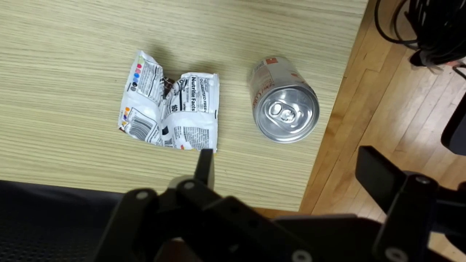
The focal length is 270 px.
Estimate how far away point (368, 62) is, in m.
1.023
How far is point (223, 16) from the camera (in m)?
0.288
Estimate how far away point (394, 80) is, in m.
1.056
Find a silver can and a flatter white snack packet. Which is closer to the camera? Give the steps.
Silver can: at (285, 103), depth ≈ 22.1 cm
Flatter white snack packet: at (169, 110), depth ≈ 29.7 cm
Comparison: 22.1 < 29.7
Closer to the camera: silver can
